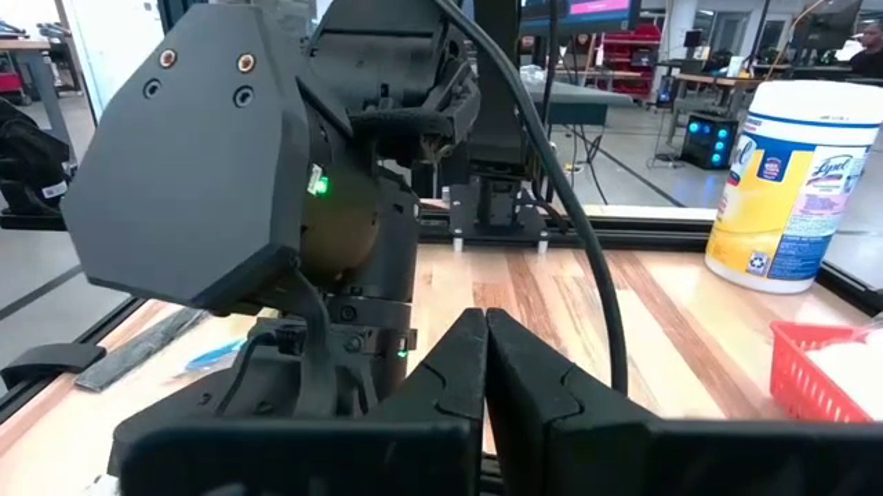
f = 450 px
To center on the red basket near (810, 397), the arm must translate right.
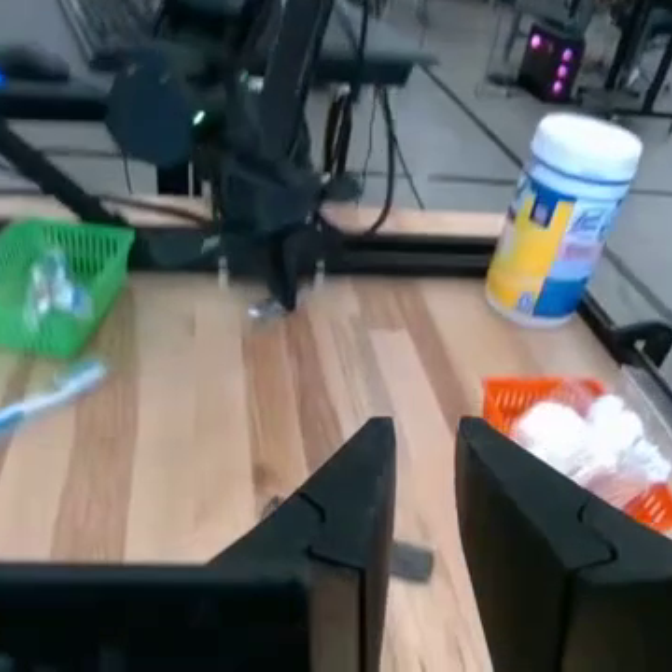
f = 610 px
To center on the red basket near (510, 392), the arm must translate right.
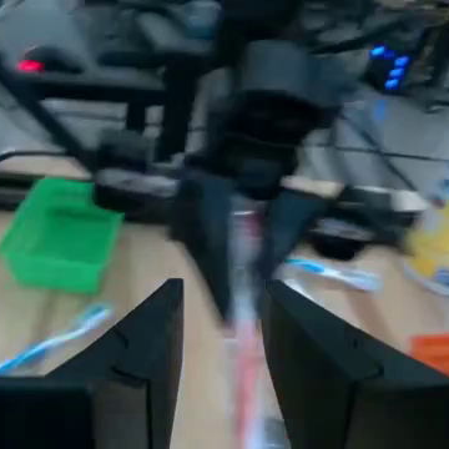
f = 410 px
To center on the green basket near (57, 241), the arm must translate left.
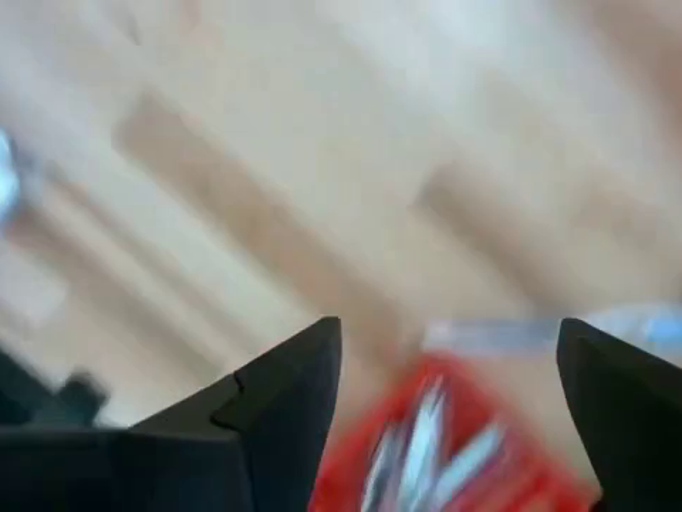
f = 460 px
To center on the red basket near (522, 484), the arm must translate right.
